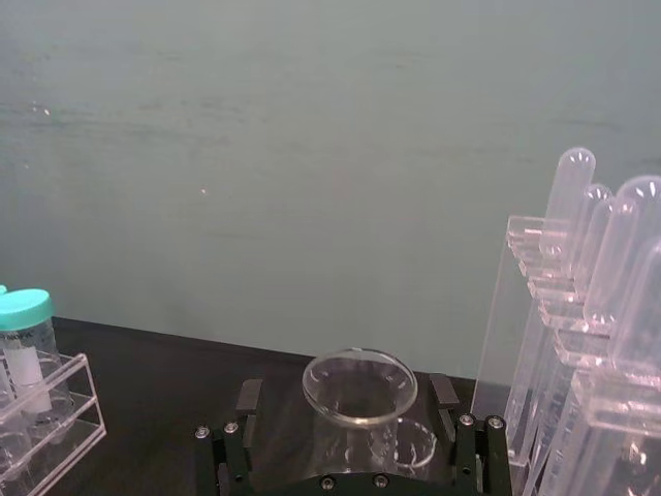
Input: In terms of distance to the camera, which is greater: the spot at pixel [610, 293] or the spot at pixel [145, 235]? Reply in plain English.
Output: It would be the spot at pixel [145, 235].
Input: How far is the spot at pixel [145, 235] located from the spot at pixel [610, 293] (m)? Reply in plain English.
Output: Looks like 0.855 m.
Input: Estimate how far from the lens the spot at pixel [302, 202] is. I need it in m. Reply in plain English.
Output: I'd estimate 0.739 m.
Input: Where along the depth axis is the spot at pixel [155, 182], counting from the camera (m)? Reply in plain English.
Output: 0.789 m.
Input: How far is the spot at pixel [459, 258] from where the picture was taken (m)? Reply in plain English.
Output: The depth is 0.717 m.
Input: Taking depth into account, what's the distance between the spot at pixel [459, 258] and the spot at pixel [155, 182] (m)? Reply in plain English.
Output: roughly 0.590 m
Input: So how far away from us is the spot at pixel [157, 24] in this picture (m)? Reply in plain English.
Output: 0.672 m from the camera.
